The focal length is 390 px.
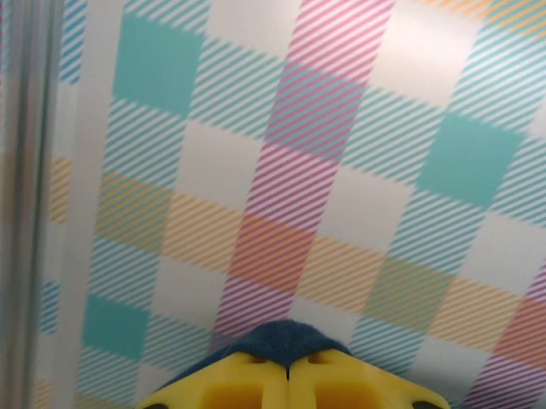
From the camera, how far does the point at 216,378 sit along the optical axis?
7.2cm

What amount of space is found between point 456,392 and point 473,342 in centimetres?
8.1

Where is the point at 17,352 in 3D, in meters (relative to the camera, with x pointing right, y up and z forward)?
(-0.348, -0.202, 0.534)

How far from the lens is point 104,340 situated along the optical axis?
54.2cm

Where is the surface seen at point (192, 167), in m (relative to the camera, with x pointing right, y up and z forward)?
(-0.091, 0.042, 0.450)

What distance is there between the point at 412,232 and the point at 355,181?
91mm

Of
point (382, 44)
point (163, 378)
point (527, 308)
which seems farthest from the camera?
point (163, 378)

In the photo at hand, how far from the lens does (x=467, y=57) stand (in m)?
0.38

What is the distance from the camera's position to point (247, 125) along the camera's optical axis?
16.88 inches

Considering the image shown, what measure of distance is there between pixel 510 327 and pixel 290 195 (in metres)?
0.32

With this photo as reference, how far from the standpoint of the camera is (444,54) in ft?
1.26

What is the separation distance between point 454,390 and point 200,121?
471 mm

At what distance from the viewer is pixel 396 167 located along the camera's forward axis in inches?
16.69

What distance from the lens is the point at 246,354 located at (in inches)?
3.15

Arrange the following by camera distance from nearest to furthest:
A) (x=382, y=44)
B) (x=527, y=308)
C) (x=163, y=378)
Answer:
1. (x=382, y=44)
2. (x=527, y=308)
3. (x=163, y=378)

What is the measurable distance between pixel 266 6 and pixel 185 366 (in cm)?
46.2

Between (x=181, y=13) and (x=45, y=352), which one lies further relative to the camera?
(x=45, y=352)

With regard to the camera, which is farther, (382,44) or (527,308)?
(527,308)

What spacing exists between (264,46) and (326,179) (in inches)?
6.07

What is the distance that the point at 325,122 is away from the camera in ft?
1.37

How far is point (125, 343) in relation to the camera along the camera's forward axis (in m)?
0.54

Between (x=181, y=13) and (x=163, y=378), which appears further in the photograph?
(x=163, y=378)

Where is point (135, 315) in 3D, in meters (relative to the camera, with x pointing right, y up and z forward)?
(-0.184, -0.149, 0.523)
